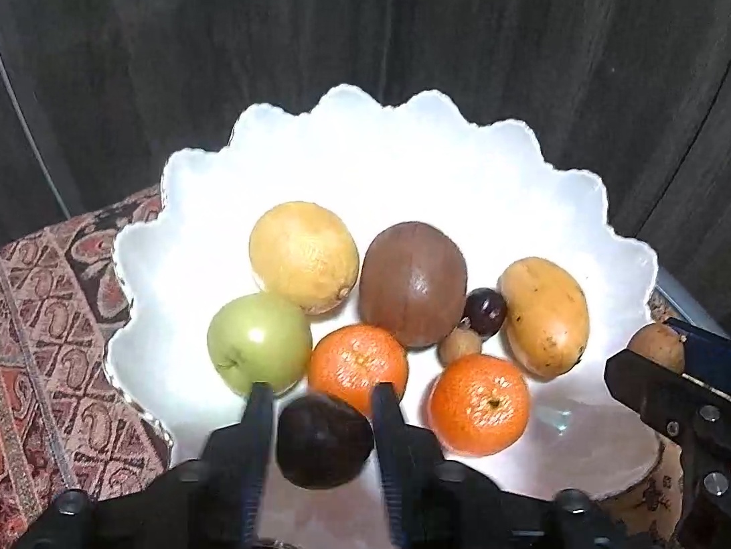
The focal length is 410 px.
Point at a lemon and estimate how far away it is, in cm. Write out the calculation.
Location: (302, 250)
Opposite edges: (253, 226), (355, 282)
Apparent size = √((355 - 253)² + (282 - 226)²) = 116 px
True size ≈ 5.7 cm
Depth = focal length · true size / apparent size = 410 · 5.7 / 116 = 20.1 cm
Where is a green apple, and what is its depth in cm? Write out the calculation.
Location: (261, 335)
Opposite edges: (207, 345), (311, 341)
Apparent size = √((311 - 207)² + (345 - 341)²) = 104 px
True size ≈ 4.6 cm
Depth = focal length · true size / apparent size = 410 · 4.6 / 104 = 18.1 cm
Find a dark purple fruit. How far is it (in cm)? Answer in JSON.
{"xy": [325, 444], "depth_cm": 10.2}
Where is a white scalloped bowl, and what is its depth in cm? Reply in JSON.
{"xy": [380, 165], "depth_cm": 26.8}
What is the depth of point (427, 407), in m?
0.183
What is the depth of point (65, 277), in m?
0.246
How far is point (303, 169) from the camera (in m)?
0.258
